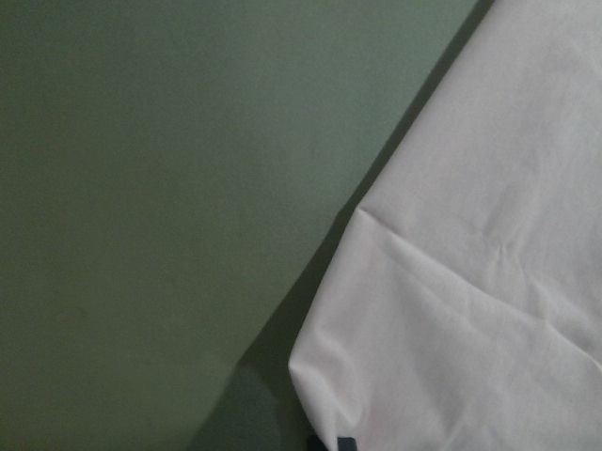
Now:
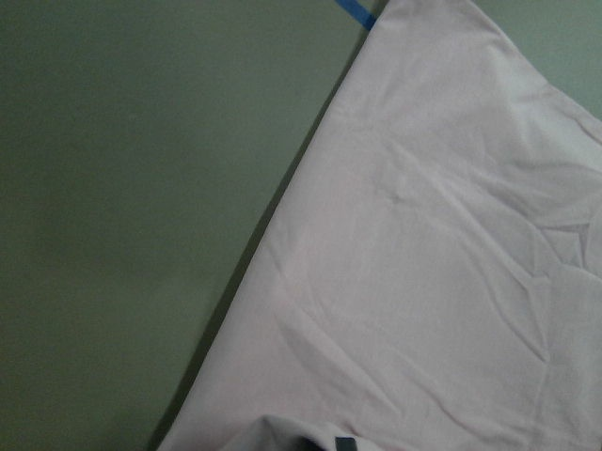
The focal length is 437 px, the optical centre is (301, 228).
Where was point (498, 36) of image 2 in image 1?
out of view
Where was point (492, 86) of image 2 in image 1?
out of view
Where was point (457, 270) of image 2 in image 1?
out of view
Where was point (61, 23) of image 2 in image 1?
out of view
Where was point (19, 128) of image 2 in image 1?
out of view
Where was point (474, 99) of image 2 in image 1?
out of view
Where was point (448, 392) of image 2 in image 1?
out of view
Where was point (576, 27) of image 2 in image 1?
out of view
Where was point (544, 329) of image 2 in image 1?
out of view
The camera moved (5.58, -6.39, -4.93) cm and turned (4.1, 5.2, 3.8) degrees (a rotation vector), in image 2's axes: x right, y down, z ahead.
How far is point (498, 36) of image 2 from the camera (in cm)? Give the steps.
In image 1: out of view, so can't triangulate
Depth by eye: about 30.3 cm
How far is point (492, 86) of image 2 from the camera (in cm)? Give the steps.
In image 1: out of view, so can't triangulate
Depth by eye: about 29.6 cm
